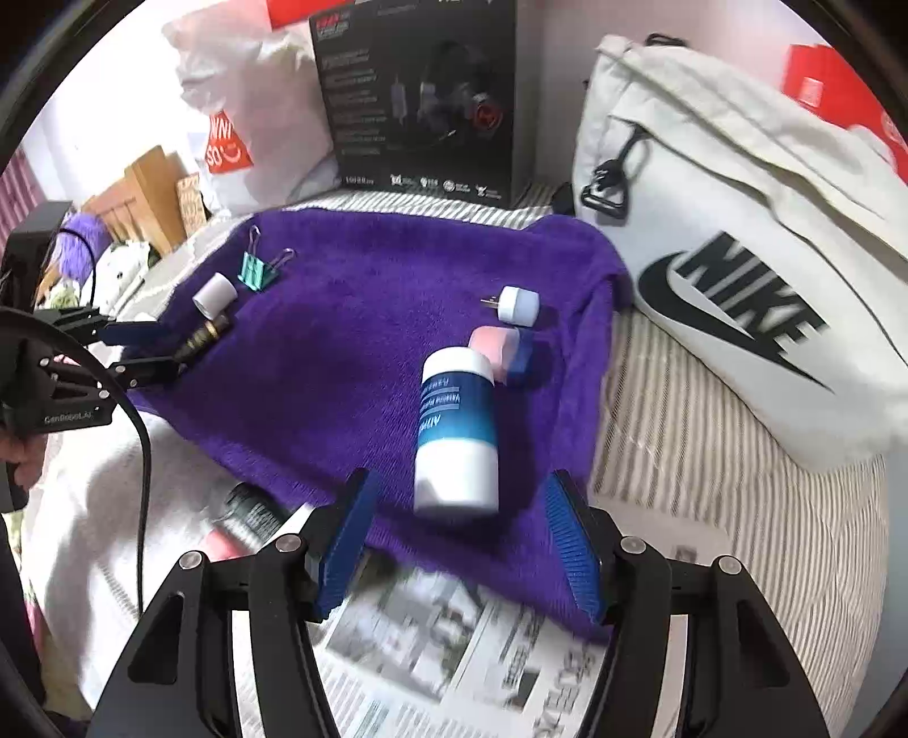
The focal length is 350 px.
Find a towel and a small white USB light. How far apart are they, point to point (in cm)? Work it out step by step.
Towel: at (352, 341), depth ≈ 22.0 cm
Small white USB light: at (518, 305), depth ≈ 20.6 cm
Offset across the image ≈ 10.7 cm
Depth offset = 22.0 − 20.6 = 1.4 cm
Straight-line distance = √(offset across the image² + depth offset²) = √(10.7² + 1.4²) = 10.8 cm
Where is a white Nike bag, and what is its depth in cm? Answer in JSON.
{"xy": [738, 273], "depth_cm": 14.1}
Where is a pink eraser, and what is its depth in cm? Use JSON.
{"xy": [500, 347], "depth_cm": 18.7}
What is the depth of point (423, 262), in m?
0.254
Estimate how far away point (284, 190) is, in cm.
33.1
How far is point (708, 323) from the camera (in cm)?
17.3
